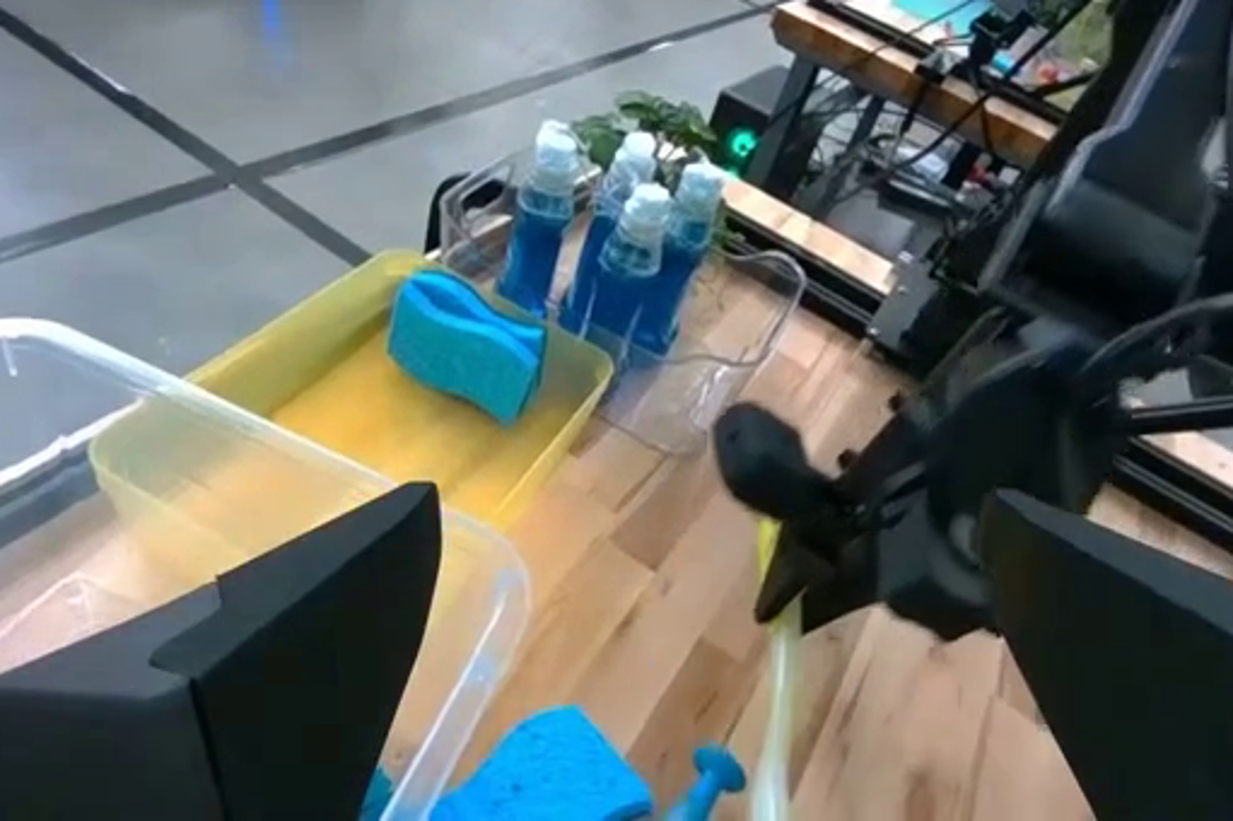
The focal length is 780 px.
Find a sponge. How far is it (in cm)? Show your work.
Position in the image: (469, 351)
Endpoints: (393, 307), (538, 379)
Size in pixels = √((538 - 393)² + (379 - 307)²) = 162 px
Physical size ≈ 11.0 cm
Distance = focal length × physical size / size in pixels = 780 × 11.0 / 162 = 53.0 cm
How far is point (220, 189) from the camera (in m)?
2.011
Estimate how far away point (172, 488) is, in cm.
36.2
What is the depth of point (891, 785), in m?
0.444
